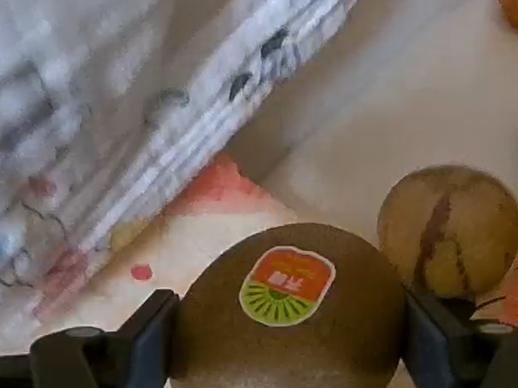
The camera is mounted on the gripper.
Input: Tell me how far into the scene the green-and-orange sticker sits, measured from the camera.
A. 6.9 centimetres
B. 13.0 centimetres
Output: B
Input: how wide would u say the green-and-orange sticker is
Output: 1.7 centimetres
